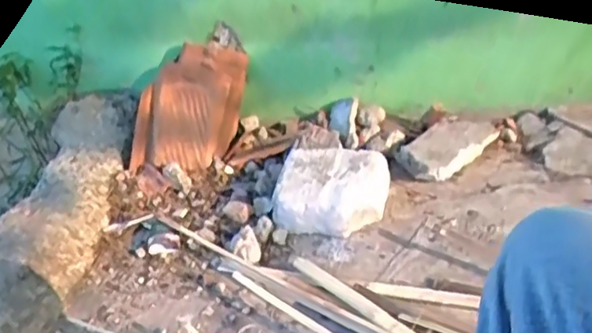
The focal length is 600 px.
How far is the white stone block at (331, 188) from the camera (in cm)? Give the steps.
Opposite edges: (272, 193), (388, 193)
Actual span ~ 26.5 cm
Span in pixels = 388 - 272 = 116 px
Distance from the camera = focal length * actual span / span in pixels = 600 * 26.5 / 116 = 137.1 cm
